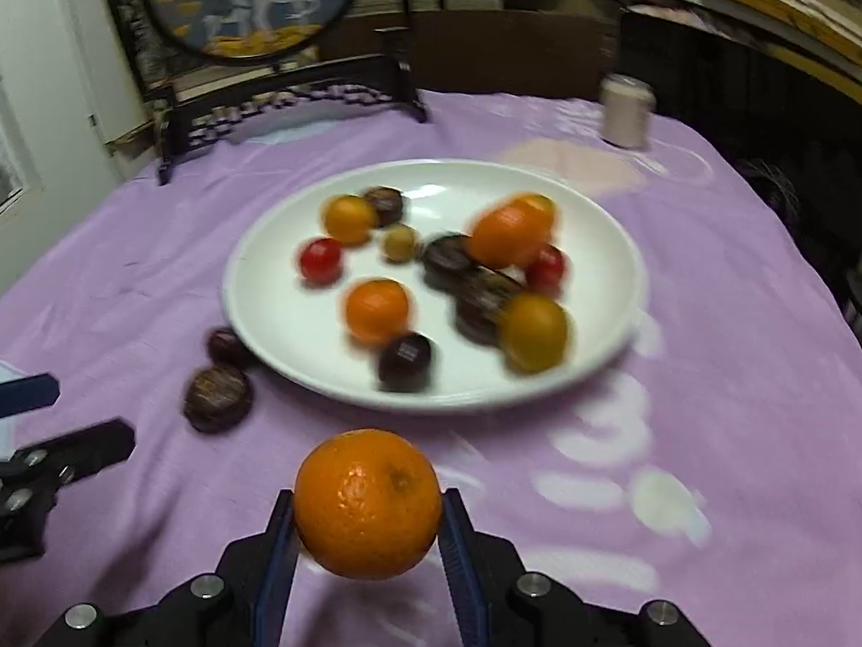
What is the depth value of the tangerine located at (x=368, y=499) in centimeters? 10.0 cm.
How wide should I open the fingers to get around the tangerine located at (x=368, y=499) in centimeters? 3.7 cm.
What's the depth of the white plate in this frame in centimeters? 25.7 cm.
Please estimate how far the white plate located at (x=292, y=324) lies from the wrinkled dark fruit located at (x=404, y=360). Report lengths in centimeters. 9.2 cm.
